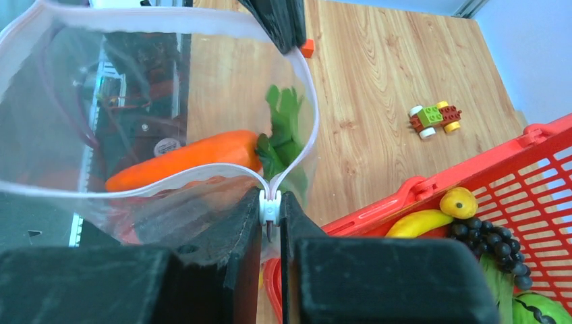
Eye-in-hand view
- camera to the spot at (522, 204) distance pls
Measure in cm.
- 43.4 centimetres.
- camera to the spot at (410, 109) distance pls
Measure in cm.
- 58.2 centimetres.
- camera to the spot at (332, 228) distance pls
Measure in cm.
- 20.3 centimetres.
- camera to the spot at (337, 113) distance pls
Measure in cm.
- 54.2 centimetres.
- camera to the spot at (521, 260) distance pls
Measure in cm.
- 38.8 centimetres.
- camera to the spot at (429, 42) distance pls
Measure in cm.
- 67.1 centimetres.
